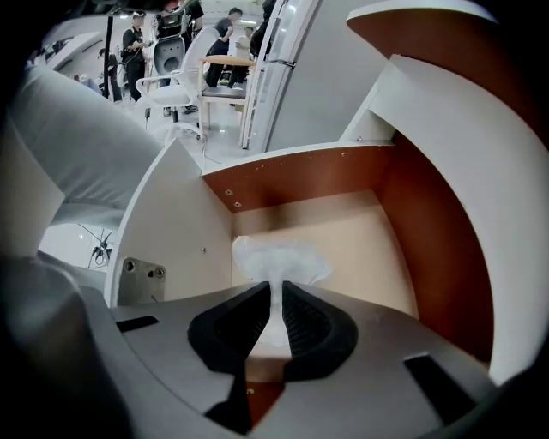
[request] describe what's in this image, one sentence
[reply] A wrist-camera view of a gripper with black fingertips holding a whitish, translucent item over an open drawer, with chairs and people in the room behind.
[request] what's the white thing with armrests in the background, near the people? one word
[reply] chair
[request] I'm wondering how far point 293,272 is from the open drawer located at 343,185. Measure in cm.
[reply] 16.4 cm
[request] farther from camera: the open drawer located at 343,185 or point 285,257?
[reply] The open drawer located at 343,185
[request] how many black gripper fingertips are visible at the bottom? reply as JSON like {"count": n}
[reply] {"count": 2}
